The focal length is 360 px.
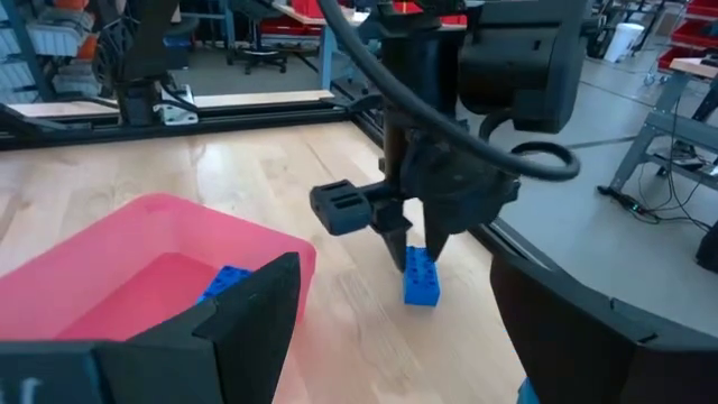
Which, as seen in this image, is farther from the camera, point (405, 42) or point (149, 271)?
point (149, 271)

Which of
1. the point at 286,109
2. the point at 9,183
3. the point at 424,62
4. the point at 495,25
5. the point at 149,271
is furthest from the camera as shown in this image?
the point at 286,109

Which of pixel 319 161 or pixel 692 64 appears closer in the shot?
pixel 319 161

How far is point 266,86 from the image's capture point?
3.32 metres

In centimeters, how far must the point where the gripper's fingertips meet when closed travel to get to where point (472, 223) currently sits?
16.2

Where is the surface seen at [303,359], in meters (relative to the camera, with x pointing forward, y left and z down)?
(0.292, 0.046, 0.125)

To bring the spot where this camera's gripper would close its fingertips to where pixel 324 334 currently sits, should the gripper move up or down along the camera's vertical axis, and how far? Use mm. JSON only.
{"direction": "down", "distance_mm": 94}

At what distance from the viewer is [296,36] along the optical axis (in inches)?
154.29

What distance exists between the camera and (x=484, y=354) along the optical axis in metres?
0.31

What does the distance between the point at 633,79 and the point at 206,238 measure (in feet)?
20.03

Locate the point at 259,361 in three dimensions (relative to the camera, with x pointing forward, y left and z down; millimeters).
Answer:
(76, 21, 33)

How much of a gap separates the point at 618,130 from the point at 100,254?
4.14 meters

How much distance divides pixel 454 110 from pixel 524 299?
0.20 meters

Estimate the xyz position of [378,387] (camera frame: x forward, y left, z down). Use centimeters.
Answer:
(27.9, -1.4, 14.1)

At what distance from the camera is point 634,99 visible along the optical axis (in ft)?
13.53

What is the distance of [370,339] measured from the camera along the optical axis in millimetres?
314

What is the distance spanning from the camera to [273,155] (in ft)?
1.85

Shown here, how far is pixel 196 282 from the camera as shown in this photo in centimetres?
34.4

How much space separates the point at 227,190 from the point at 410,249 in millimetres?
256

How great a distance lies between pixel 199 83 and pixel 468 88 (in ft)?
11.54

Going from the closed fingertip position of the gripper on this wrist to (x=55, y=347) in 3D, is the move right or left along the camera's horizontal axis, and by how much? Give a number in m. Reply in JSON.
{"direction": "left", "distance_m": 0.040}

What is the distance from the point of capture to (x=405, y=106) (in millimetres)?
154

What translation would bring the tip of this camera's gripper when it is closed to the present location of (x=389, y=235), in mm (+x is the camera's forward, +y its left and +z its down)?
(189, -13, 7)

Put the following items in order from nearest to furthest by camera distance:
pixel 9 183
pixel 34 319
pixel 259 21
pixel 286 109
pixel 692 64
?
pixel 34 319 → pixel 9 183 → pixel 286 109 → pixel 692 64 → pixel 259 21

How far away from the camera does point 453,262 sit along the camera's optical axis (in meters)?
0.41

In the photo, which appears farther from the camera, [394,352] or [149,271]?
[149,271]

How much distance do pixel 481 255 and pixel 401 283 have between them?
0.365 ft
